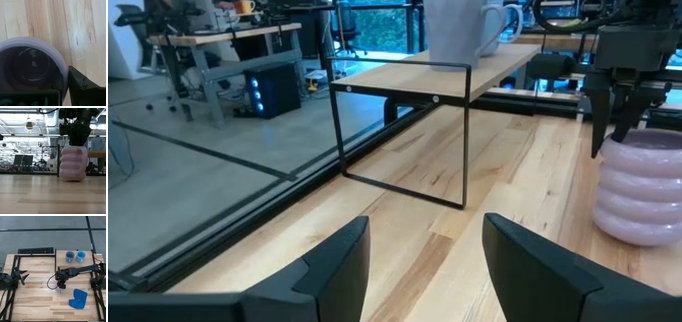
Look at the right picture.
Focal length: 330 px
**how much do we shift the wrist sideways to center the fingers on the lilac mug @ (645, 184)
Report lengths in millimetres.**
229 millimetres to the right

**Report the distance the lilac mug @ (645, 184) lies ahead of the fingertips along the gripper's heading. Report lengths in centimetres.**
19.4 centimetres

